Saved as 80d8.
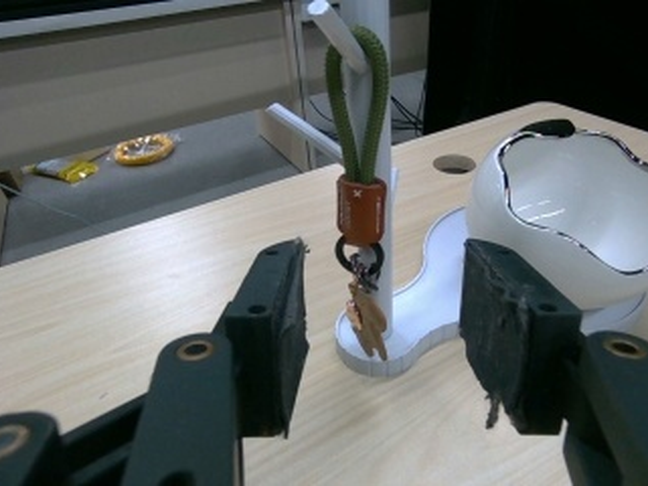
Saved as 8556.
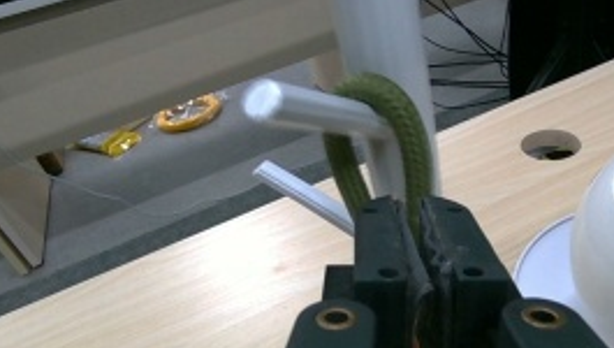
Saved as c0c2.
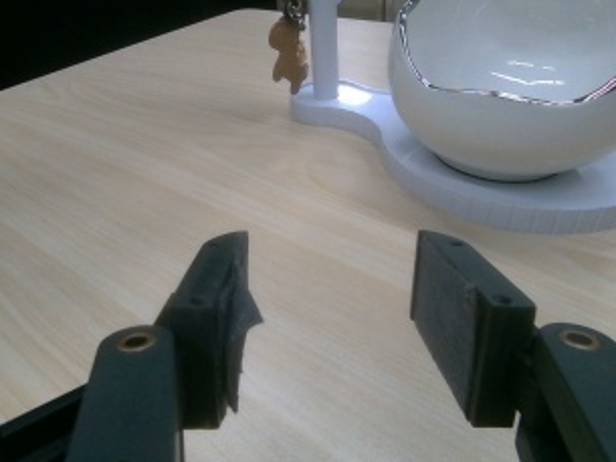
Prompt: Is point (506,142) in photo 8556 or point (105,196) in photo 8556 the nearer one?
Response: point (506,142) in photo 8556

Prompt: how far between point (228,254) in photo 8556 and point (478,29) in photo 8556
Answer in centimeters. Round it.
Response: 169

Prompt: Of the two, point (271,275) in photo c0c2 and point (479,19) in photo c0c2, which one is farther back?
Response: point (479,19) in photo c0c2

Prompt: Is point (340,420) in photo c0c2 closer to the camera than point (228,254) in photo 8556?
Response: Yes.

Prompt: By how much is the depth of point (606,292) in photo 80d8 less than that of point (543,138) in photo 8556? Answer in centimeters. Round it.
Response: 18

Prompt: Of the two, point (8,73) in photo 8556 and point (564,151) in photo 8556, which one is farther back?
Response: point (8,73) in photo 8556

